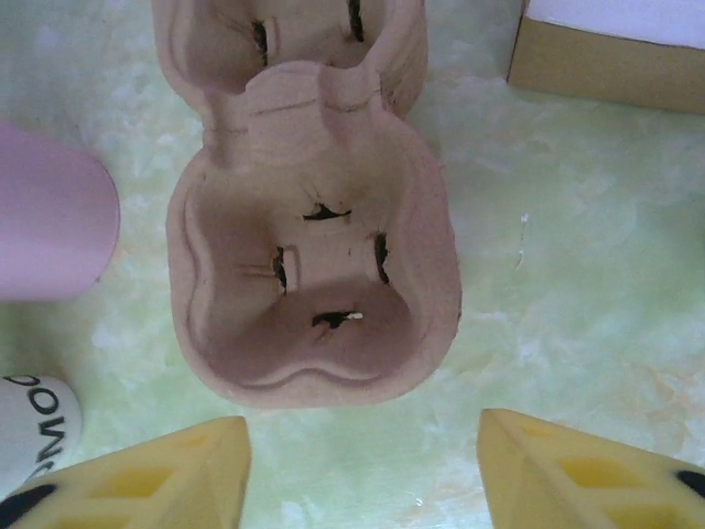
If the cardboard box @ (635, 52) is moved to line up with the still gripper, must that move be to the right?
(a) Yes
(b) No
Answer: (b) No
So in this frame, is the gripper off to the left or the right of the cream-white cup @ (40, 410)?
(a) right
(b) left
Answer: (a) right
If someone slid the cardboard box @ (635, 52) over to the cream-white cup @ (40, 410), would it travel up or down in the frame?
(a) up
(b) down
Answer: (b) down
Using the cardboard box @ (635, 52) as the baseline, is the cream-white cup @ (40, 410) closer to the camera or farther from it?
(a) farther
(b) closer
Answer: (a) farther
